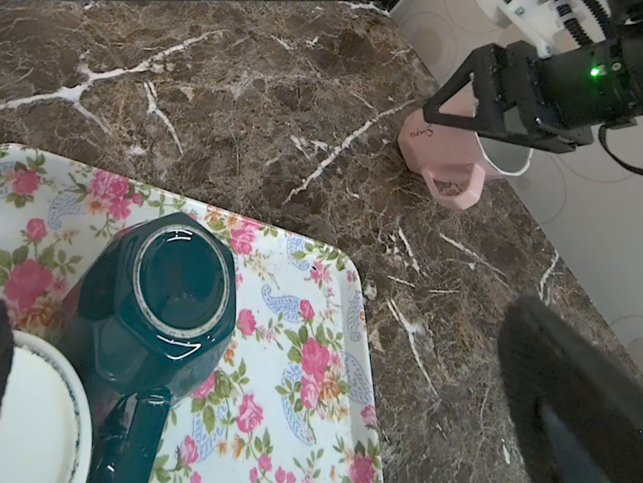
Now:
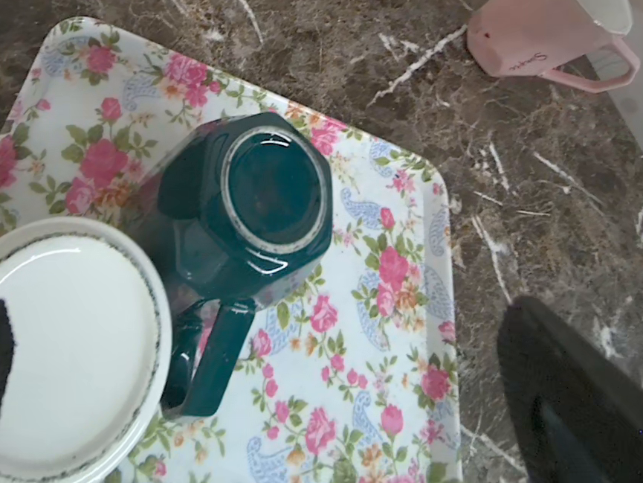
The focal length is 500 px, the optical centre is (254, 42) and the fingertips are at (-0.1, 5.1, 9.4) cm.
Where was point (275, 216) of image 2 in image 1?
[182, 304]
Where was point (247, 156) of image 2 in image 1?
[156, 253]
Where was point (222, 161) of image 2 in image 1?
[134, 260]
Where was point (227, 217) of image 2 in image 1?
[139, 310]
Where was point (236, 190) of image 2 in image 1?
[147, 285]
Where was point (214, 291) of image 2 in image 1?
[132, 387]
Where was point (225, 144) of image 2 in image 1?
[136, 244]
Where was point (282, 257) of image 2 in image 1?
[190, 340]
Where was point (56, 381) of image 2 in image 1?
out of view
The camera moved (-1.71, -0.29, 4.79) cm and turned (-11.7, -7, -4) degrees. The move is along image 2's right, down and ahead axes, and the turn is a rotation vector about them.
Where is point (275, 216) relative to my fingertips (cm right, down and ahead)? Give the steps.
Same point in image 1: (182, 304)
Lens distortion: small
With the camera's turn undone = (182, 304) rotated by (11.7, 7, 4) degrees = (234, 180)
Shift in x = 234 - 275 = -41 px
Pixels from centre = 234 - 254 = -20 px
Depth = (focal length · move right - pixels from centre · move ahead) / shift = (500 · (-1.71) - (-20) · 4.79) / (-41) = (-855 - (-95.8)) / (-41) = -759.2 / (-41) = 18.5 cm
Right of the camera ≈ 0.8 cm
Down from the camera ≈ 6.0 cm
Offset = (right, down, depth) - fingertips = (0.8, 6.0, 18.5) - (-0.1, 5.1, 9.4) = (0.9, 0.9, 9.1) cm
Is that point where the fingertips would close? no
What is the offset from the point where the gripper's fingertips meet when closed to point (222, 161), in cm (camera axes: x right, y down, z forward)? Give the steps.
Same point in image 1: (134, 260)
Lens distortion: small
With the camera's turn undone = (134, 260) rotated by (11.7, 7, 4) degrees = (192, 138)
Shift in x = 192 - 222 = -30 px
Pixels from centre = 192 - 254 = -62 px
Depth = (focal length · move right - pixels from centre · move ahead) / shift = (500 · (-1.71) - (-62) · 4.79) / (-30) = (-855 - (-296.98)) / (-30) = -558.02 / (-30) = 18.6 cm
Right of the camera ≈ -1.2 cm
Down from the camera ≈ 4.1 cm
Offset = (right, down, depth) - fingertips = (-1.2, 4.1, 18.6) - (-0.1, 5.1, 9.4) = (-1.1, -1.0, 9.2) cm
Is that point where the fingertips would close? no
